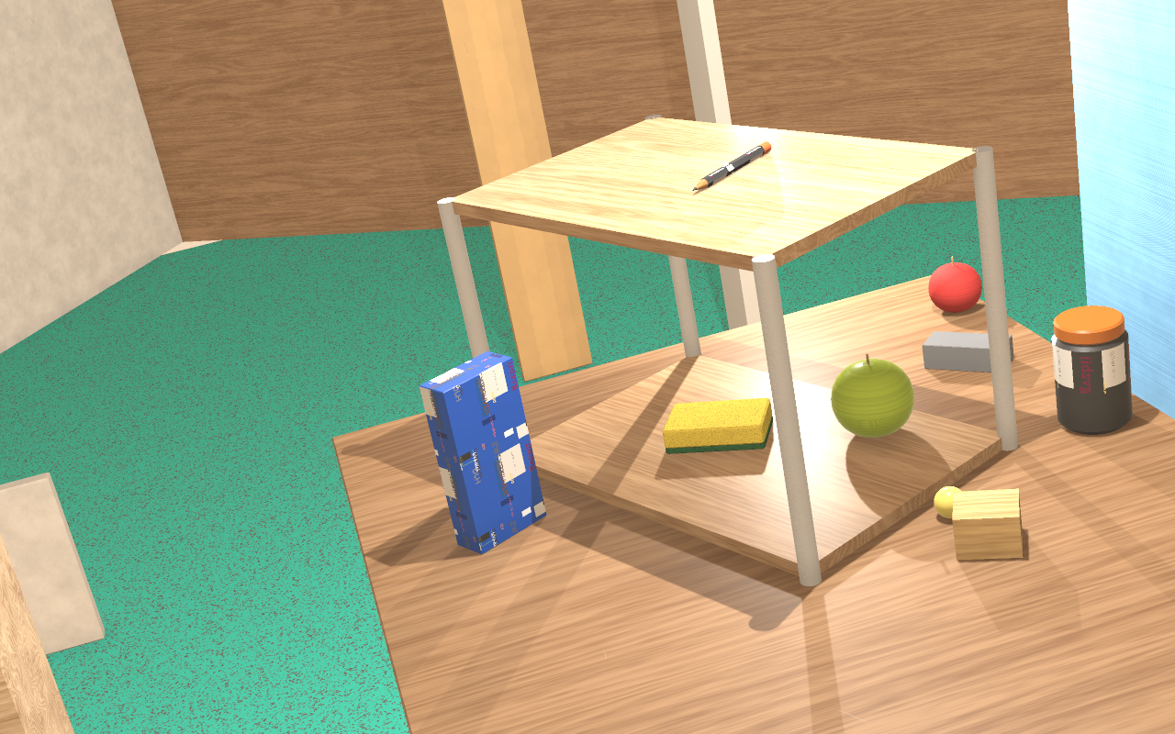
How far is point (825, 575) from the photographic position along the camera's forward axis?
138.3 cm

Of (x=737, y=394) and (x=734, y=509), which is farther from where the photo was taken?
(x=737, y=394)

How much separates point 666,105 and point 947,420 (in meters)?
3.59

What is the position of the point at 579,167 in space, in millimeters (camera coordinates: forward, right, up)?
(1615, -8, 204)

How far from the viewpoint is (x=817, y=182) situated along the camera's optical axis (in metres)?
1.42

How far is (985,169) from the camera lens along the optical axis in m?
1.42

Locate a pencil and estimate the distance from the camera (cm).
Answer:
(733, 166), 149.3 cm

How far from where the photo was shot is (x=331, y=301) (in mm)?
5058

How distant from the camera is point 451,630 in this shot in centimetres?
141.3

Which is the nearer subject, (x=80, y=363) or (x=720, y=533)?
(x=720, y=533)

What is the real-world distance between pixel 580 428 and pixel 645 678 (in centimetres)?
48.0

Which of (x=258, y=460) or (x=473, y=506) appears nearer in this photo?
(x=473, y=506)

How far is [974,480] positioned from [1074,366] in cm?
14.6

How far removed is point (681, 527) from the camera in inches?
59.02

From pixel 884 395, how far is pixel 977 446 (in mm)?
101

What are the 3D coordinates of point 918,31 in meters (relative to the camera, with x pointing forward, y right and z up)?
(4.664, 0.979, 0.992)

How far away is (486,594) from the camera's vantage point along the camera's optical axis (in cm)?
145.9

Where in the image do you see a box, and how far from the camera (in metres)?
(484, 450), 1.511 metres

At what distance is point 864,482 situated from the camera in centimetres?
149.8
